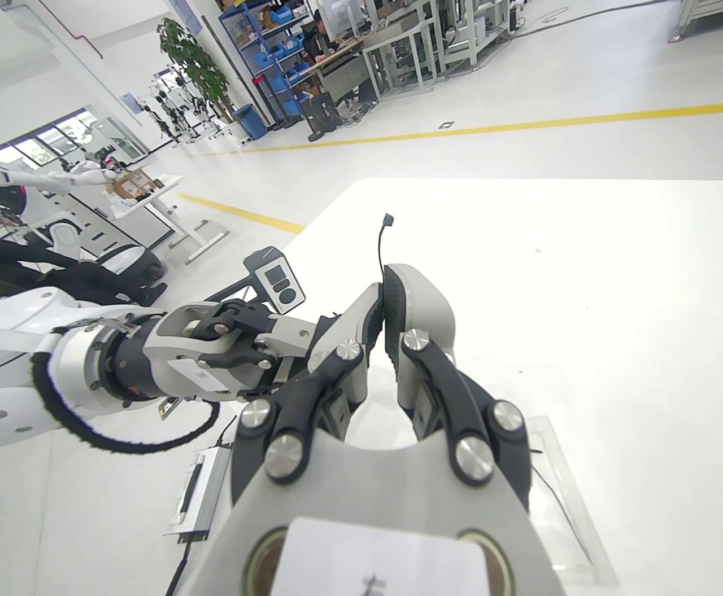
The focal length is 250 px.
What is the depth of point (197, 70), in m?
4.06
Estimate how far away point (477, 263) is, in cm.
38.7
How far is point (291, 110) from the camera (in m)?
4.31
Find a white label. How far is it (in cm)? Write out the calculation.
Position in the image: (325, 557)
Endpoints: (281, 556), (483, 556)
Apparent span = 483 - 281 = 202 px
True span ≈ 3.5 cm
Distance from the camera = focal length * true span / apparent span = 250 * 3.5 / 202 = 4.3 cm
